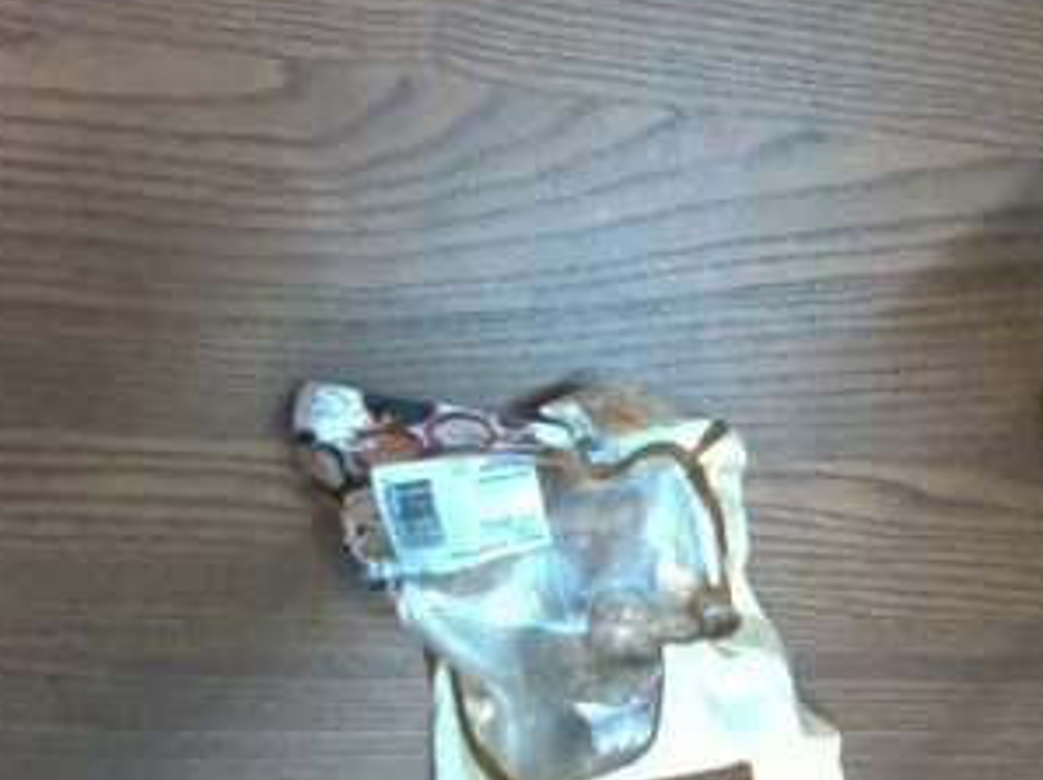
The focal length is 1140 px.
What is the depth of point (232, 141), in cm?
36.2
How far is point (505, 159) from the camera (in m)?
0.383
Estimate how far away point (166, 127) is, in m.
0.356
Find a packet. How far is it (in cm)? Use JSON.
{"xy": [635, 757], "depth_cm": 36.9}
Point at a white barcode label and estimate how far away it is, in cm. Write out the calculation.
Pixel: (463, 505)
Edge pixels: (386, 523), (541, 496)
Size in pixels = sqrt((541 - 386)^2 + (523 - 496)^2) = 157 px
True size: about 4.8 cm
Distance = focal length * true size / size in pixels = 1140 * 4.8 / 157 = 34.9 cm
